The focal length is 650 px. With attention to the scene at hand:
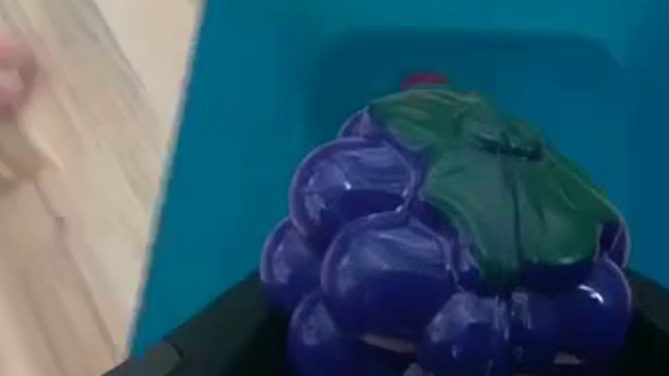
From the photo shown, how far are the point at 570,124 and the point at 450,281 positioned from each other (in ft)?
0.496

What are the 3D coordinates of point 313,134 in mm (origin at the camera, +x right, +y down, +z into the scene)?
(-7, -19, 227)

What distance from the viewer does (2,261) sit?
249 mm

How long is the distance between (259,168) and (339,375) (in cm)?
12.9

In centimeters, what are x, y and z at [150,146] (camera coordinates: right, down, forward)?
(-6.9, -1.6, 24.6)

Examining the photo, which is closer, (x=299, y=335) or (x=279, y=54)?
(x=299, y=335)

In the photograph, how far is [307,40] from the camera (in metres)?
0.227

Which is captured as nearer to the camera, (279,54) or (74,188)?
(279,54)

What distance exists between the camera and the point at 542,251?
72mm

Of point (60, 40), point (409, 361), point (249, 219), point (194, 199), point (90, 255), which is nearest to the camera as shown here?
point (409, 361)

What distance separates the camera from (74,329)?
0.235m

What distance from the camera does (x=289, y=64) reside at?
0.217 m

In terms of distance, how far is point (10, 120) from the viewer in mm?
265

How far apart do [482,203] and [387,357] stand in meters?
0.021

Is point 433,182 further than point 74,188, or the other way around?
point 74,188

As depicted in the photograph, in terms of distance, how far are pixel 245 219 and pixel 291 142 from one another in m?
0.038

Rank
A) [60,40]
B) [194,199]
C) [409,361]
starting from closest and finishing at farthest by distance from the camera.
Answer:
[409,361], [194,199], [60,40]

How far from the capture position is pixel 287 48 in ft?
0.708

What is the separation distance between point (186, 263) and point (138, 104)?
0.344 feet

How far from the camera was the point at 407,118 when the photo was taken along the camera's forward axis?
86mm

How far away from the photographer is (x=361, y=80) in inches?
9.00

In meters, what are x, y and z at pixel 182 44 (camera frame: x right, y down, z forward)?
(-0.059, -0.056, 0.254)

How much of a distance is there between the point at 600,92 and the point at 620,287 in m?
0.144
